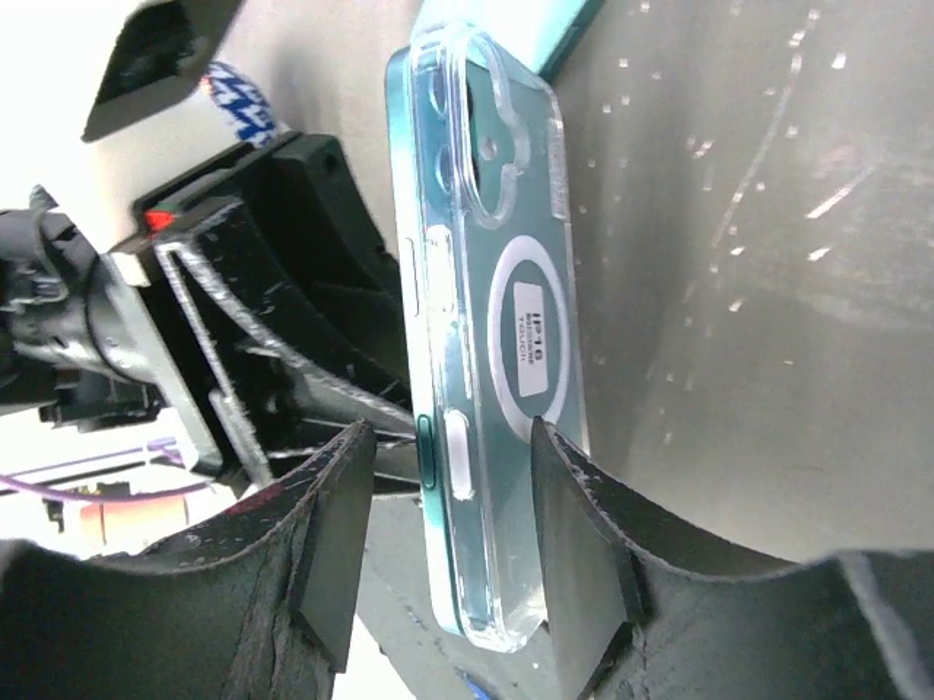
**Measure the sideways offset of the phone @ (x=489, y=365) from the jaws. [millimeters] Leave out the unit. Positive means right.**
9

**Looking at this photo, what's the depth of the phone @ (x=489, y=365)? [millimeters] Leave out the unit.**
138

